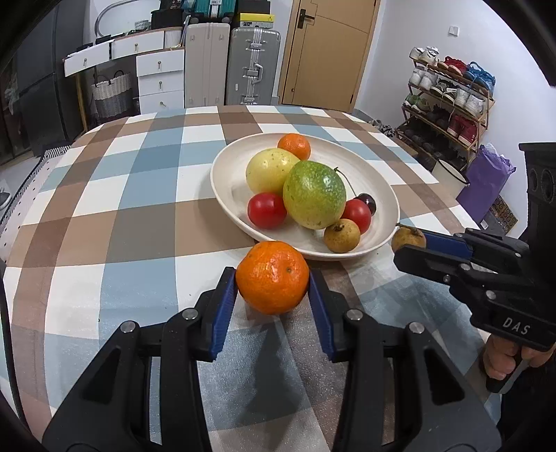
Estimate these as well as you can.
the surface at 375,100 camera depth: 187 centimetres
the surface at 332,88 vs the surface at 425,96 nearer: The surface at 425,96
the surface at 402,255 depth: 12 centimetres
